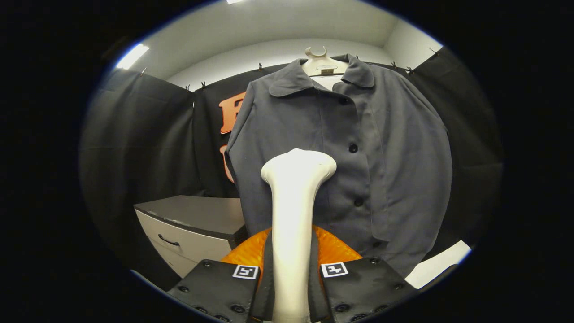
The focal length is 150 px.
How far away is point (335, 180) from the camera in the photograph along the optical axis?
0.219m

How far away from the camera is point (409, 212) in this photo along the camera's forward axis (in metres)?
0.181

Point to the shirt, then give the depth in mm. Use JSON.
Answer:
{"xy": [341, 166], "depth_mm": 214}

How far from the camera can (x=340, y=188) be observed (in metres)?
0.216

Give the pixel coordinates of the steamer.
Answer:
(293,215)

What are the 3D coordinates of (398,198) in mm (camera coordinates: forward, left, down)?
(191, -181, 59)

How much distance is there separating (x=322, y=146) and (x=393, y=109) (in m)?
0.168

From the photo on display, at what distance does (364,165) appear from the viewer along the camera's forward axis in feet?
0.667

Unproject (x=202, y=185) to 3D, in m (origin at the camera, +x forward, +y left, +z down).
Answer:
(0.984, 0.678, 0.156)

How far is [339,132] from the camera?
220 millimetres

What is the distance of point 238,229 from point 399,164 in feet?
1.053

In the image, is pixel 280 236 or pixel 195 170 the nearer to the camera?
pixel 280 236

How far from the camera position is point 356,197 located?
207mm

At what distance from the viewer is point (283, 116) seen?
246 mm

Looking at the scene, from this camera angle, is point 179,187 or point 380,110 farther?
point 179,187

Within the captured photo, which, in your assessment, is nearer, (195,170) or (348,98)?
(348,98)

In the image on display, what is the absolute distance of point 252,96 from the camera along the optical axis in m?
0.274

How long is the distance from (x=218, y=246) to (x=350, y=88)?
440 mm

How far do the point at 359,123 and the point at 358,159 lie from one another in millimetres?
71
